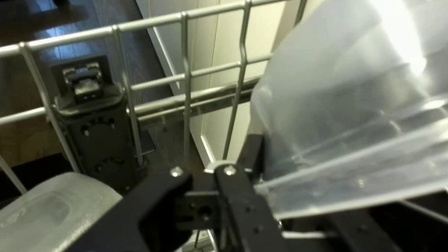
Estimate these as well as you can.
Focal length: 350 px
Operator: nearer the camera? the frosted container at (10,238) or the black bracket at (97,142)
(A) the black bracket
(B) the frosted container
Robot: (B) the frosted container
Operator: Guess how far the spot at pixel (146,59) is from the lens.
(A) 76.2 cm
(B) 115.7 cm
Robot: (B) 115.7 cm
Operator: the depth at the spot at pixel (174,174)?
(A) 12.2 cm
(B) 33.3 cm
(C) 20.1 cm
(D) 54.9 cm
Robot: (A) 12.2 cm
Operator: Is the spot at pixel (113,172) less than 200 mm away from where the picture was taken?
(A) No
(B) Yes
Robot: (A) No
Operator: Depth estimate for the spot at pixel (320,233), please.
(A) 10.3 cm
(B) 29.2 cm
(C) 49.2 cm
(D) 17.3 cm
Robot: (A) 10.3 cm
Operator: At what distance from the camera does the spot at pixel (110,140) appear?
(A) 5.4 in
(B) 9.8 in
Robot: (B) 9.8 in
